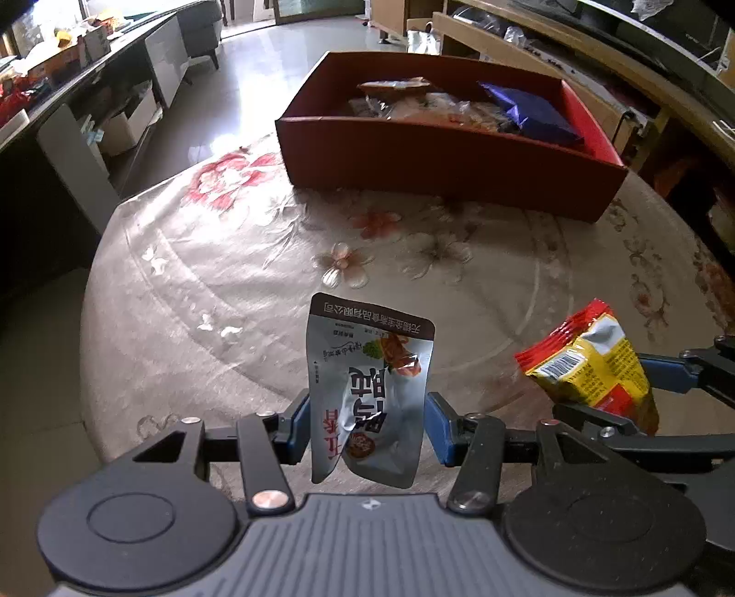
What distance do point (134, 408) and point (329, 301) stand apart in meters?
0.161

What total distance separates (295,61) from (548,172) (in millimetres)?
1472

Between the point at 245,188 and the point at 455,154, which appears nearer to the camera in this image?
the point at 455,154

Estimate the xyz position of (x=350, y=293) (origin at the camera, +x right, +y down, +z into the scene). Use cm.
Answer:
(-1.3, -1.7, 22.3)

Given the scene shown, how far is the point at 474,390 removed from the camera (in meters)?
0.192

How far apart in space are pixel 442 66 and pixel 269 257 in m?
0.287

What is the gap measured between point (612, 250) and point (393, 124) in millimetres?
215

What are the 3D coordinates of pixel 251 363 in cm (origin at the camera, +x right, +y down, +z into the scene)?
(-7.3, 2.7, 20.1)

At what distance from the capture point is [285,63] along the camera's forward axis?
1.164 m

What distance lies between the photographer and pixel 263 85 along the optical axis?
1.026 meters

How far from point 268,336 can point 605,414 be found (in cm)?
19.2

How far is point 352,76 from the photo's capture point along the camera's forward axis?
31.9 cm

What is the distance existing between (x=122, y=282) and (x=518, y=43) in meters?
0.753

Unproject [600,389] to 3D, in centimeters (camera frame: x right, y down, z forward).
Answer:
(11.3, 3.4, 13.8)

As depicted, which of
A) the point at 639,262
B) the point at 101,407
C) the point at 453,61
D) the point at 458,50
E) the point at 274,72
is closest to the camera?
the point at 101,407

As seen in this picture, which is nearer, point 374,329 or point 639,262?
point 374,329

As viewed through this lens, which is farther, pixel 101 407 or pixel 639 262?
pixel 639 262

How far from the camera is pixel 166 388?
192mm

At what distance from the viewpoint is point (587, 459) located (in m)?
0.074

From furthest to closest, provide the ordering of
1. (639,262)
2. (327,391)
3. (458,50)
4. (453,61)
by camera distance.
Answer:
1. (458,50)
2. (453,61)
3. (639,262)
4. (327,391)

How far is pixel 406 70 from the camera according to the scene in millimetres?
307

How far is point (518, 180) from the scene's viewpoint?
235mm

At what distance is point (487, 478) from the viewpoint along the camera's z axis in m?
0.067
